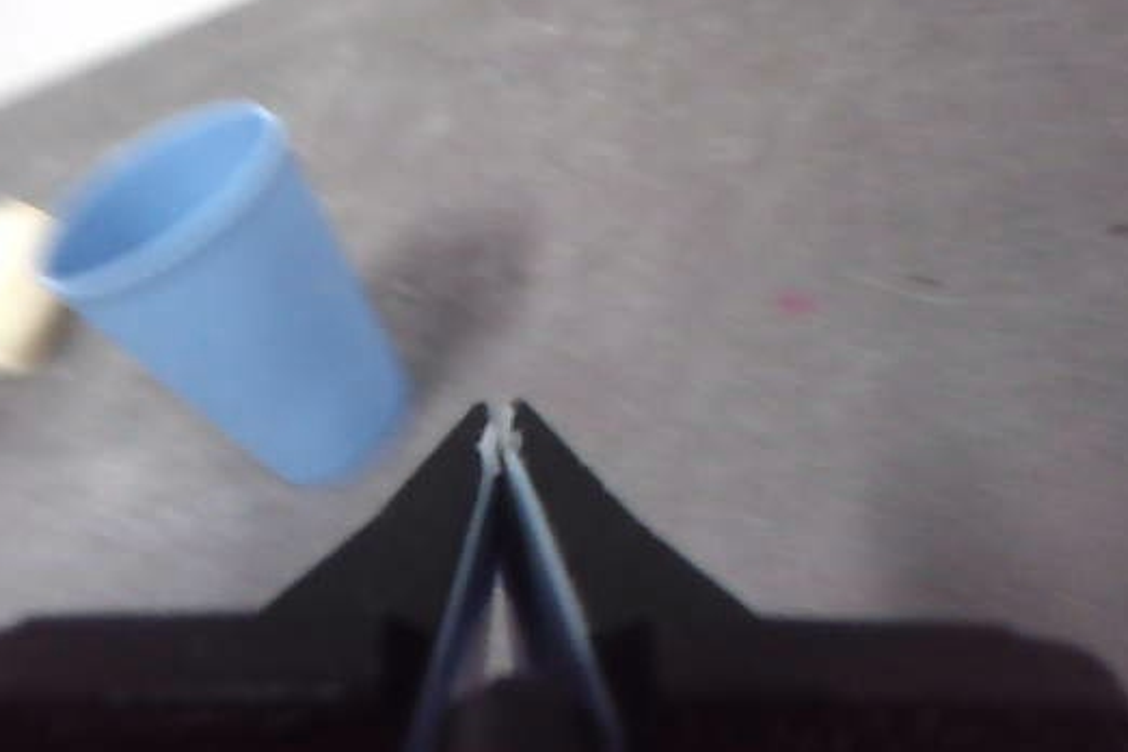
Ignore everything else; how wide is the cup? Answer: 6.8 centimetres
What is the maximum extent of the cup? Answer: 12.8 centimetres
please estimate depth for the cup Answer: 25.9 centimetres
